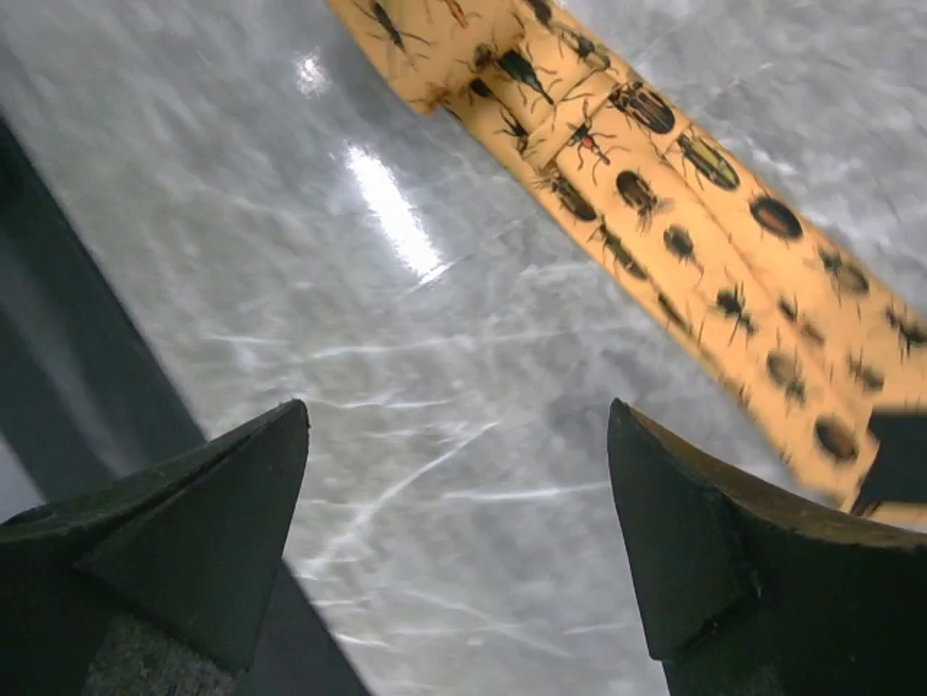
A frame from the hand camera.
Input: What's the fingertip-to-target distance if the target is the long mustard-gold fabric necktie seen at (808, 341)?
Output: Close to 17.2 centimetres.
